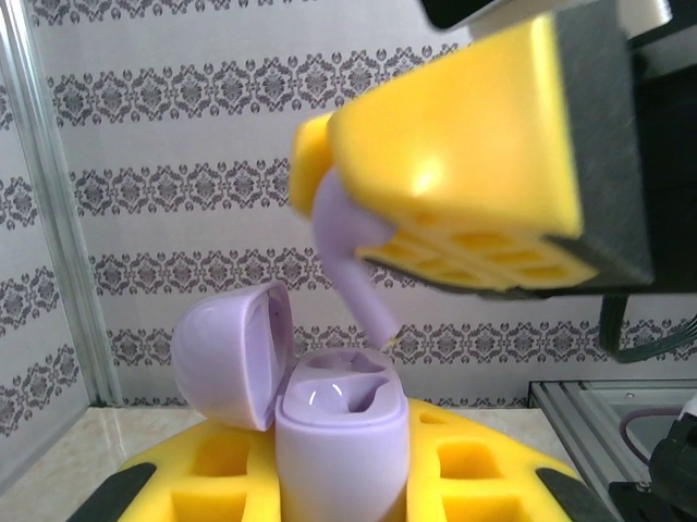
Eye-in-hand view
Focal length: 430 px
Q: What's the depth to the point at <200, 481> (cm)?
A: 6.1 cm.
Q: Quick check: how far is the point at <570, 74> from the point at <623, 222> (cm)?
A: 2.8 cm.
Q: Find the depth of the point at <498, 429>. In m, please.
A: 0.582 m.
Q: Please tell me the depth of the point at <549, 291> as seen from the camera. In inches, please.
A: 4.2 in.
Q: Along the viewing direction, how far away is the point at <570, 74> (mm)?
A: 66 mm.
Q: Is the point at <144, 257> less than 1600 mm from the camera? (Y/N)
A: Y.
